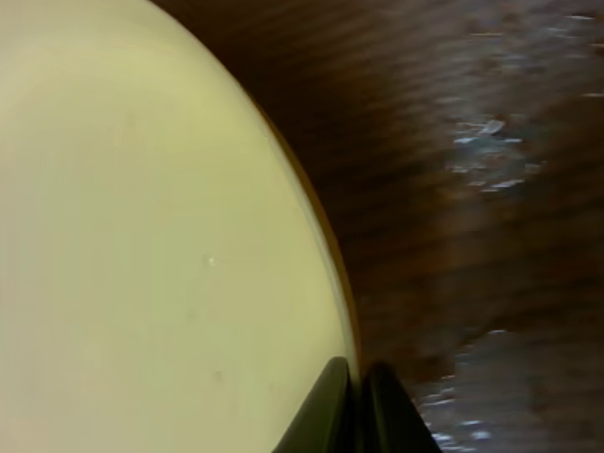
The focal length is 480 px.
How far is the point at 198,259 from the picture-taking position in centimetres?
12.0

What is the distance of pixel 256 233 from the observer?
4.36 inches

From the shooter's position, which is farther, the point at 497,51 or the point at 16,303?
the point at 16,303

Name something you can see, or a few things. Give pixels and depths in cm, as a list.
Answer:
- wet wooden table (595, 170): 13.2 cm

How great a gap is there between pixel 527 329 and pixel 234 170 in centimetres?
11.0

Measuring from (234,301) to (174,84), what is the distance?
0.05m

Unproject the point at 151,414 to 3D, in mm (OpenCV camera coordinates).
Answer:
(-40, 51, 135)

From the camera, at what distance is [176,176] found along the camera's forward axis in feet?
0.39

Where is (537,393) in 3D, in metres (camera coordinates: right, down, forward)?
(0.081, 0.057, 0.155)

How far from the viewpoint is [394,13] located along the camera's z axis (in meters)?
0.15

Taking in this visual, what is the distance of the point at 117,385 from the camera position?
0.14 metres

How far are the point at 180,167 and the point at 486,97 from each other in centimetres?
9.3

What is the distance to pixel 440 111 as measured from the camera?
148 mm

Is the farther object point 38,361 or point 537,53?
point 38,361

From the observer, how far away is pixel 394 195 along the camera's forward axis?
0.16 meters

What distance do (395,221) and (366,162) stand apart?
23 millimetres

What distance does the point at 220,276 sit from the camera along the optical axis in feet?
0.39
